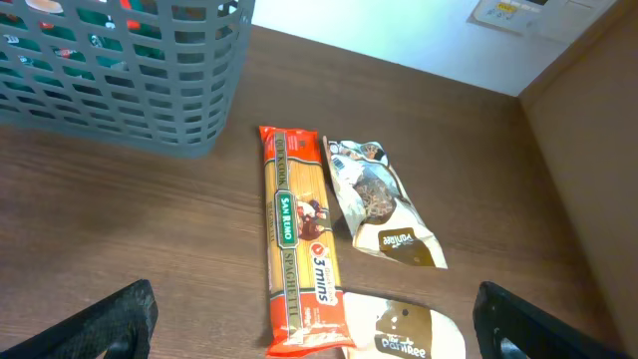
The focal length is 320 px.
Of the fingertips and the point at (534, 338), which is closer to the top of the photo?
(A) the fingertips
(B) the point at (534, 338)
(A) the fingertips
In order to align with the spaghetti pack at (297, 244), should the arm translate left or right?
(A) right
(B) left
(B) left
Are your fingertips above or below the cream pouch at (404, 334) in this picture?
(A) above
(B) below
(A) above
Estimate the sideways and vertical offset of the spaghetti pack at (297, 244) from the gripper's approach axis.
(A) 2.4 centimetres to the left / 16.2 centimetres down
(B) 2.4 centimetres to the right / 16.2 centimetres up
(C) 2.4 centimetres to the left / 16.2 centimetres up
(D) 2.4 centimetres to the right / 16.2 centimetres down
(A) 2.4 centimetres to the left / 16.2 centimetres down
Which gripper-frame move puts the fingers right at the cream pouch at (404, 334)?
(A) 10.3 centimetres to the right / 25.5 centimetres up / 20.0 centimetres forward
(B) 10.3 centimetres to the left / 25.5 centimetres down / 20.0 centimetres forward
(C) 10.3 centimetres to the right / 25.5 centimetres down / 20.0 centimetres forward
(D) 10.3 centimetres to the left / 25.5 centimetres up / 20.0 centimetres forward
(C) 10.3 centimetres to the right / 25.5 centimetres down / 20.0 centimetres forward
